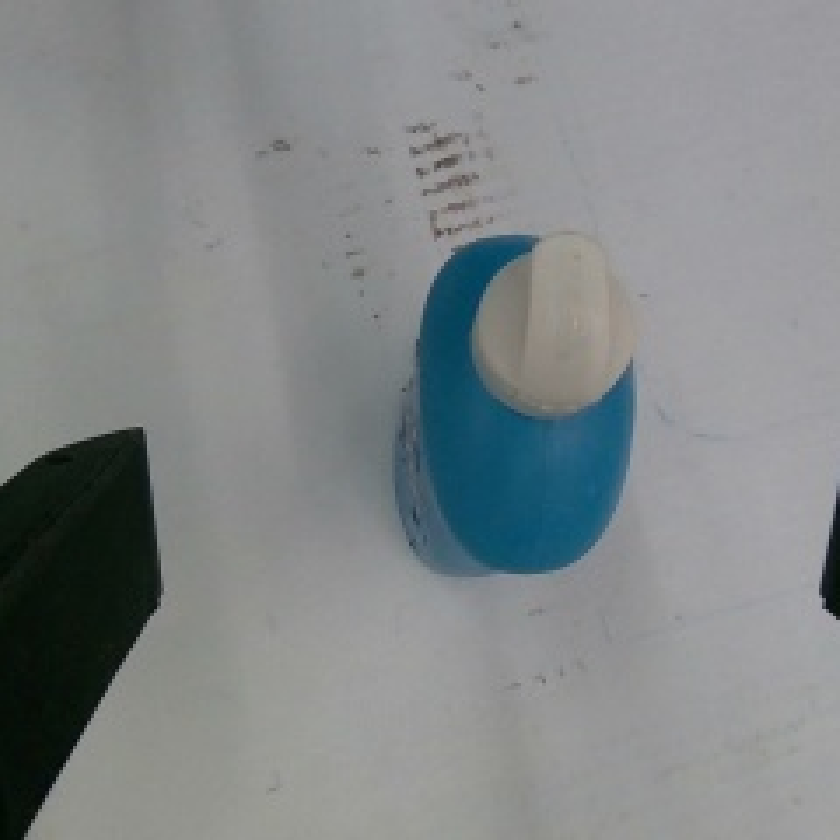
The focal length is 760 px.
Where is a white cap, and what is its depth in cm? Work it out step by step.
Pixel: (558, 327)
Edges: (515, 265), (590, 403)
Size in pixels = sqrt((590 - 515)^2 + (403 - 265)^2) = 157 px
Real size: about 3.2 cm
Distance = focal length * real size / size in pixels = 760 * 3.2 / 157 = 15.5 cm
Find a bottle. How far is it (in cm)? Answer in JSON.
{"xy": [519, 393], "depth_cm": 15.4}
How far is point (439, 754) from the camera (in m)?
0.313
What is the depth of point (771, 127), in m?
0.381
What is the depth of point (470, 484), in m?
0.176
